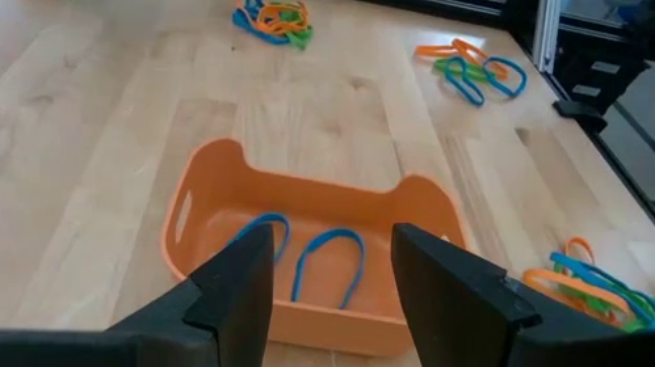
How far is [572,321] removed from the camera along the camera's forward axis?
0.064m

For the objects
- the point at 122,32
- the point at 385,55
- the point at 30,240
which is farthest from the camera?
the point at 385,55

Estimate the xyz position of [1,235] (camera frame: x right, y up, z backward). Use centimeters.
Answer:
(-18.7, -3.0, -22.8)

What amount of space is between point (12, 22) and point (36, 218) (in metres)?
0.242

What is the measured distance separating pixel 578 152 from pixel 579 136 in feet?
0.106

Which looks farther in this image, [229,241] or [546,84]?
[546,84]

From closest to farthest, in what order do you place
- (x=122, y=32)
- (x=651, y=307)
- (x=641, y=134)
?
(x=651, y=307) → (x=122, y=32) → (x=641, y=134)

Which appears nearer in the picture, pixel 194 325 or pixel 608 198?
pixel 194 325

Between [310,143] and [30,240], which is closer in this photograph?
[30,240]

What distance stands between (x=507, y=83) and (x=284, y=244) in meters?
0.380

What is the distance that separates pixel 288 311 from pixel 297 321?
0.041ft

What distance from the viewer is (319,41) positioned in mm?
481

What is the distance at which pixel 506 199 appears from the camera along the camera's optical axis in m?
0.365

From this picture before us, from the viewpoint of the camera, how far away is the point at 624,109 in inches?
98.23

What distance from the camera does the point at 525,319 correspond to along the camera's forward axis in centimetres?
6.4

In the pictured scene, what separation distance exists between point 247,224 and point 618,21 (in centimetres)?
74.9

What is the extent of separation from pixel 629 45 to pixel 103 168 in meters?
0.742

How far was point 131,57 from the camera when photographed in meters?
0.376

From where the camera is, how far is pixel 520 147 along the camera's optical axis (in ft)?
1.399

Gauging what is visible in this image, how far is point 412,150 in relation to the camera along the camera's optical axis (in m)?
0.381

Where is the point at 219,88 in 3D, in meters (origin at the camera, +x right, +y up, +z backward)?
(-0.097, 0.086, -0.375)

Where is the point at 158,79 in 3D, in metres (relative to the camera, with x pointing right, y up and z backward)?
(-0.150, 0.092, -0.362)

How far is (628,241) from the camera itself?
14.41 inches
